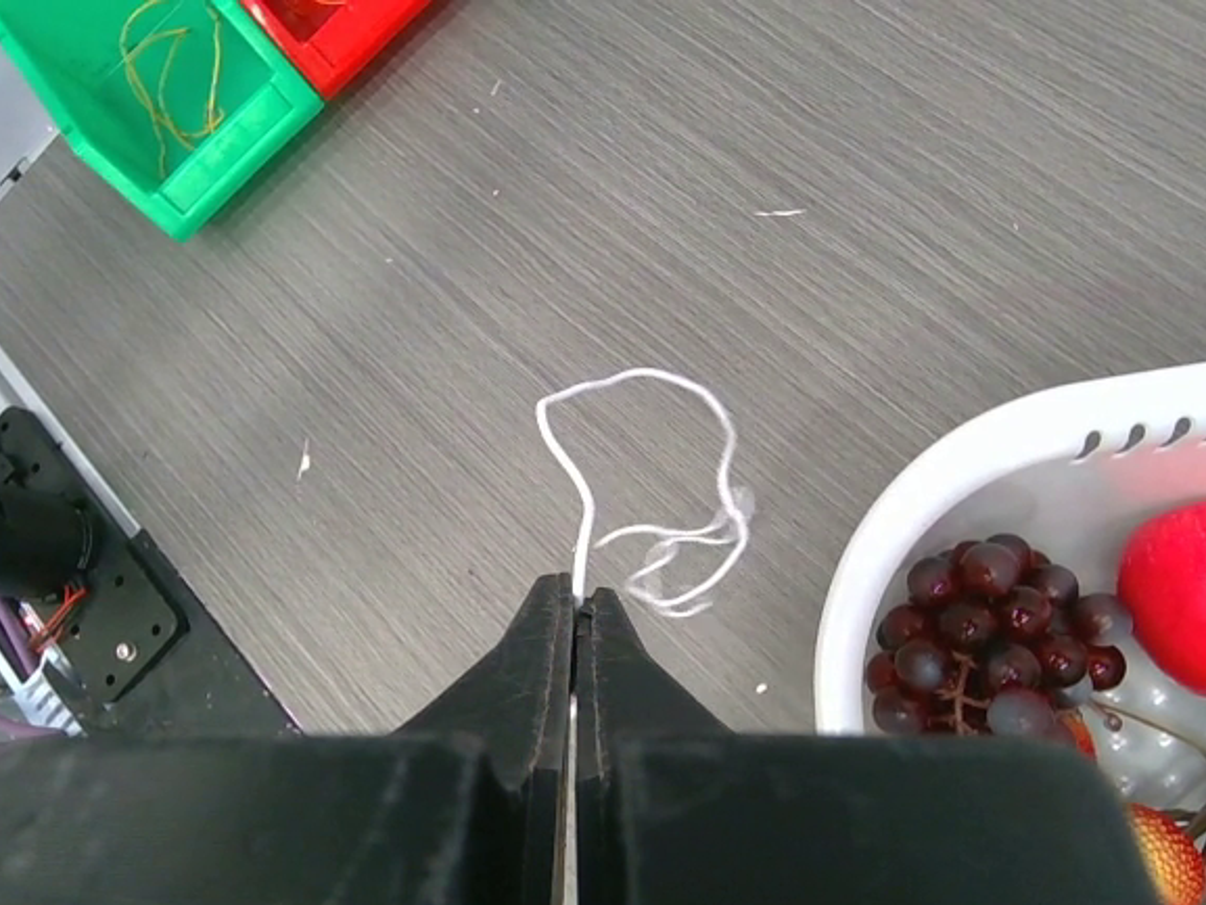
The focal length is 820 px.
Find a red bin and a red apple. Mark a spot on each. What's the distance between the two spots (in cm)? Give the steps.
Red bin: at (329, 40), depth ≈ 45.7 cm
Red apple: at (1188, 563), depth ≈ 29.3 cm
Gap across the image ≈ 46.0 cm
Depth gap = 45.7 - 29.3 = 16.4 cm
Distance = √(gap across the image² + depth gap²) = √(46.0² + 16.4²) = 48.8 cm
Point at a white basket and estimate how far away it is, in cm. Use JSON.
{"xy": [1062, 469], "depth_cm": 25.3}
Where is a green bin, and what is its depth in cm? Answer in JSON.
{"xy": [65, 47], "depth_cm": 51.5}
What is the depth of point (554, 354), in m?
0.44
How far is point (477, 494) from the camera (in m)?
0.44
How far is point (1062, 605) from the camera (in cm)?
31.8
